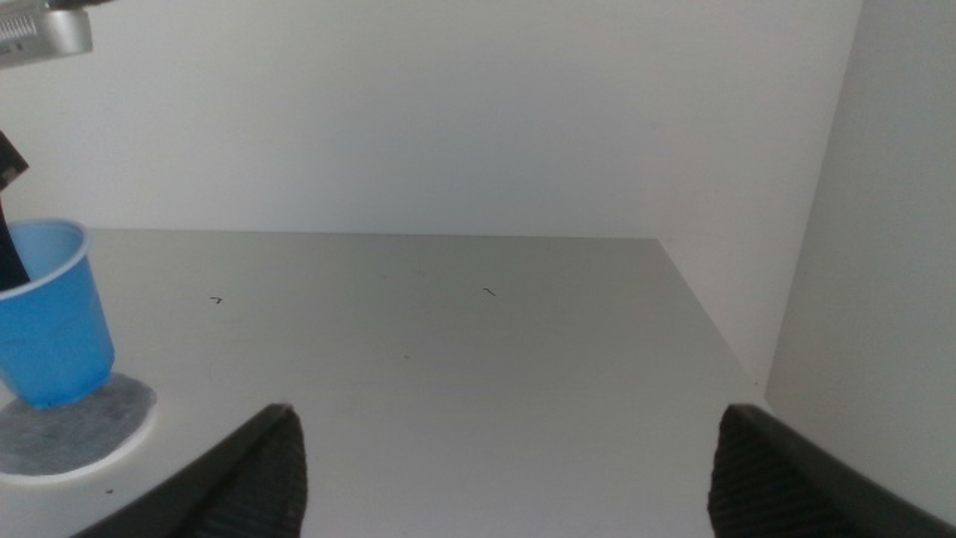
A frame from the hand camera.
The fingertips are 18.0 centimeters off the tabletop.
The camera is 25.9 centimeters above the tabletop.
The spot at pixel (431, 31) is 18.6 centimeters above the tabletop.
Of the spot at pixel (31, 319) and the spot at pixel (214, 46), the spot at pixel (214, 46) is higher.
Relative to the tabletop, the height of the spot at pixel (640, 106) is 12.8 centimeters.
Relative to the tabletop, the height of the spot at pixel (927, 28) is 21.4 centimeters.
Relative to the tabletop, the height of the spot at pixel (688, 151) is 8.7 centimeters.
